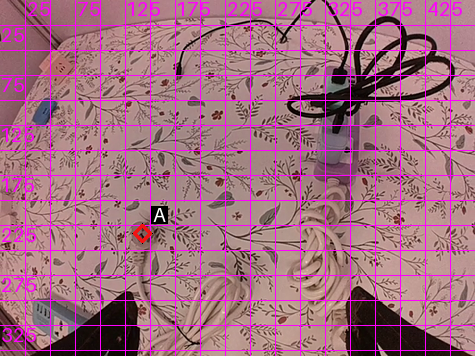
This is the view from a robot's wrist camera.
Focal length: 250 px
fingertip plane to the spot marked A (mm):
166
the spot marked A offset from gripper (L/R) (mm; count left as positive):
115
